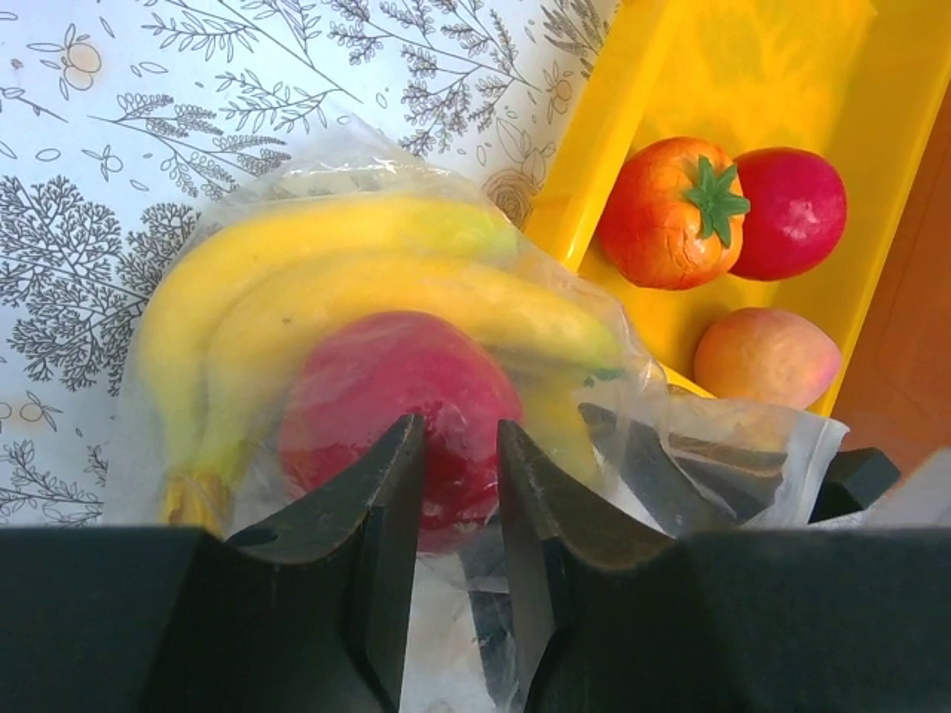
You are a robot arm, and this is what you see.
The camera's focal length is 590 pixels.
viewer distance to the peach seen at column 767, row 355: 33.4 cm
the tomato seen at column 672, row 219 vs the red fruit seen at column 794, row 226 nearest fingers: The tomato
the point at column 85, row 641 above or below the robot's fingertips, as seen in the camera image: Below
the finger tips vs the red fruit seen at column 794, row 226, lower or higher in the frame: Lower
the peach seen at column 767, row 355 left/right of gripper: Right
